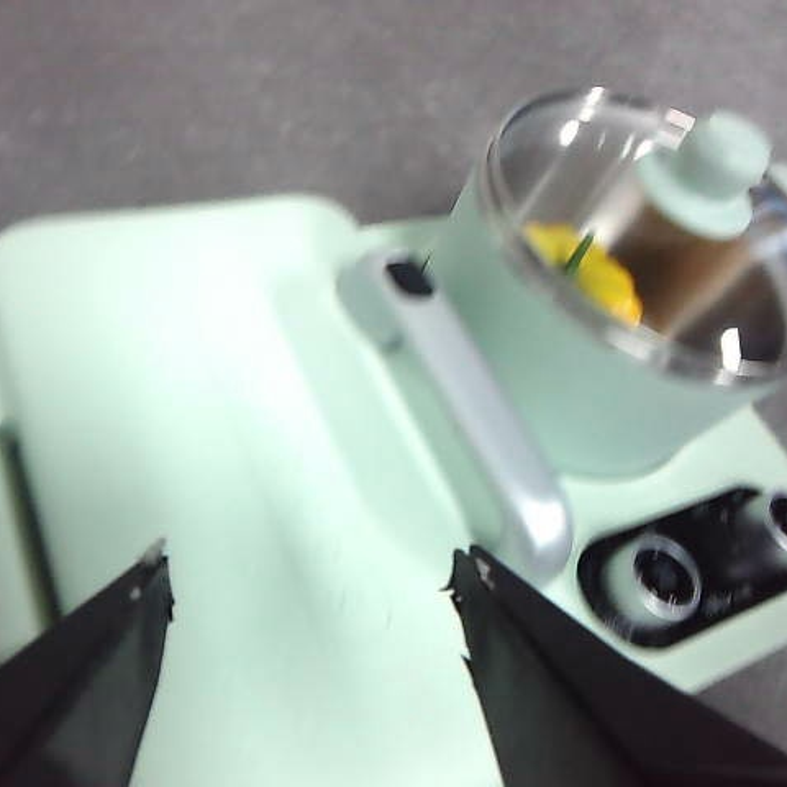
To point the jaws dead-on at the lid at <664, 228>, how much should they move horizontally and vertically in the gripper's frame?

0.140 m right, 0.029 m up

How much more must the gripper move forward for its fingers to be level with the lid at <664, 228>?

0.190 m

